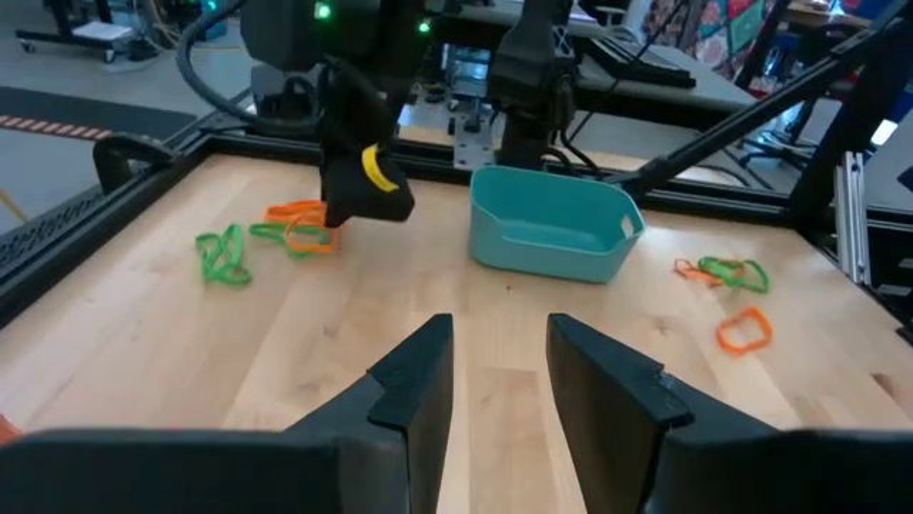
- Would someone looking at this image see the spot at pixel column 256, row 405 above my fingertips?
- no
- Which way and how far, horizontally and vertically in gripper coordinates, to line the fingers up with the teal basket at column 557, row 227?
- 3.5 inches to the right, 2.9 inches down
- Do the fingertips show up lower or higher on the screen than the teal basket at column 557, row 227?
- lower
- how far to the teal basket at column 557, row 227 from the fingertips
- roughly 15.0 inches
